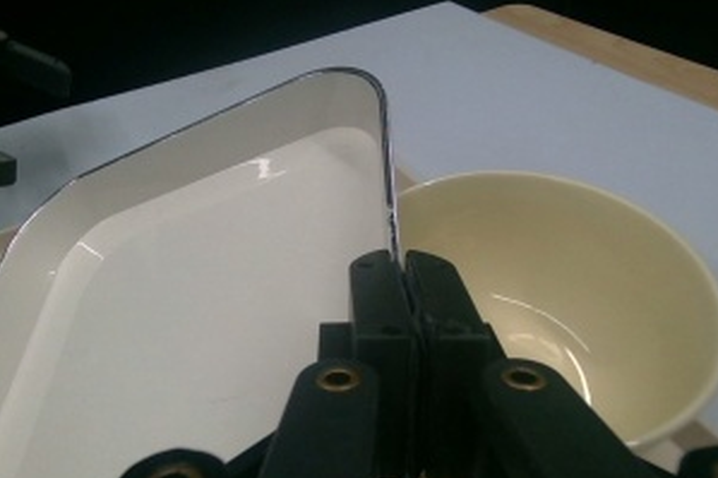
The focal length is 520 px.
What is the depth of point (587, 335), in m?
0.22
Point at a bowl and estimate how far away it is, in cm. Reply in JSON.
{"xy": [594, 291], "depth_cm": 20.7}
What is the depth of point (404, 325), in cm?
8.0
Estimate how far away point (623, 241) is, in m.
0.19
